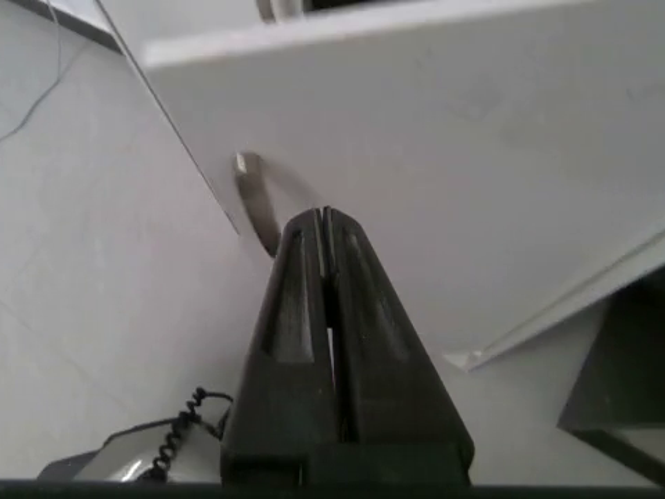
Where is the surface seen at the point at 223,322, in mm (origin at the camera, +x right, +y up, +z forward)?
(-250, -166, 1027)

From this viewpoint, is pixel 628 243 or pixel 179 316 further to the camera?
pixel 179 316

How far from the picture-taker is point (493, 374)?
95.0 cm

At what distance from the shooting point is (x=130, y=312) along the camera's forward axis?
1.05 meters

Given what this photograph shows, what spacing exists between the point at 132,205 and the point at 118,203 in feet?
0.14

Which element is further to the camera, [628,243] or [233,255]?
[233,255]

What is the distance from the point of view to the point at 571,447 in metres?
0.90

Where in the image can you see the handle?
(252, 187)

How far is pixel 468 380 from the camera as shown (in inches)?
37.43

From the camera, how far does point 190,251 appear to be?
1.09 m

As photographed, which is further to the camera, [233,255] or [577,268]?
[233,255]

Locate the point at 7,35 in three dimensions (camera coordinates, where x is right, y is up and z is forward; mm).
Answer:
(-1071, 708, 1403)

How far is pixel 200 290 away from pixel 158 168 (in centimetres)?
36.6

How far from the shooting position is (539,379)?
0.94 metres

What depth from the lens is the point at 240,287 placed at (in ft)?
3.45

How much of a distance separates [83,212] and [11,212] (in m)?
0.22

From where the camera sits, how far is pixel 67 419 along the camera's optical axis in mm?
967

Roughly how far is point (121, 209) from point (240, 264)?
0.36 meters
